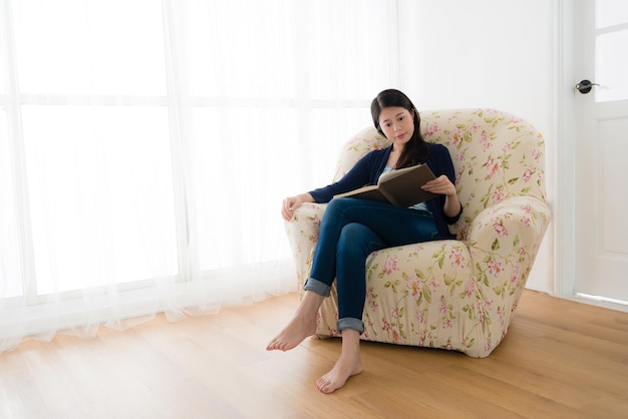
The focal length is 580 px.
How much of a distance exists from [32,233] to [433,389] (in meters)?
1.86

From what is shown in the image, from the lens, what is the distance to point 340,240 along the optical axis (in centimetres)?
210

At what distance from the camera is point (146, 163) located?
9.29ft

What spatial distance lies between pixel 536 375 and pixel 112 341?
5.64 feet

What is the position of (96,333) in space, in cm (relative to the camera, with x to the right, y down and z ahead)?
(-99, 56, 262)

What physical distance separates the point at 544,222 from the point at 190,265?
1777 mm

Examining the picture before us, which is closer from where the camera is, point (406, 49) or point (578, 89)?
point (578, 89)

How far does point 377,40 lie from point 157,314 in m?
2.13

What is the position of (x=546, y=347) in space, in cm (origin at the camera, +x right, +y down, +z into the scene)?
(88, 52, 219)

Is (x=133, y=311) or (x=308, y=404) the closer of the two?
(x=308, y=404)

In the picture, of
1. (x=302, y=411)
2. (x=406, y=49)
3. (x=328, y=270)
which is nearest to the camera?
(x=302, y=411)

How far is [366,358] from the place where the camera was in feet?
7.05

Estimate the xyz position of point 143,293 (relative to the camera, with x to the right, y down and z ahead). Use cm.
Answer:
(-85, 42, 289)

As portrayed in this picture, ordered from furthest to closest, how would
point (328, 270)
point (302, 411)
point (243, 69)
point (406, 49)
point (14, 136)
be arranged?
point (406, 49) > point (243, 69) > point (14, 136) > point (328, 270) > point (302, 411)

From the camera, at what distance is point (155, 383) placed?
79.4 inches

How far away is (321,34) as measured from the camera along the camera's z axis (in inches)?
134

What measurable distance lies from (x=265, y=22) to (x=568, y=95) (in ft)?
5.33

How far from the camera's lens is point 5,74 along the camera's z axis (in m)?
2.48

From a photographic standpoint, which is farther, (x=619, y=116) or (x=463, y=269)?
(x=619, y=116)

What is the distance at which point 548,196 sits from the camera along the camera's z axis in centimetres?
300

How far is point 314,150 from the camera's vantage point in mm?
3436

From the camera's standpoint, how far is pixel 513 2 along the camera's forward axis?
123 inches

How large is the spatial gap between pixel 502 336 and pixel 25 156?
83.9 inches
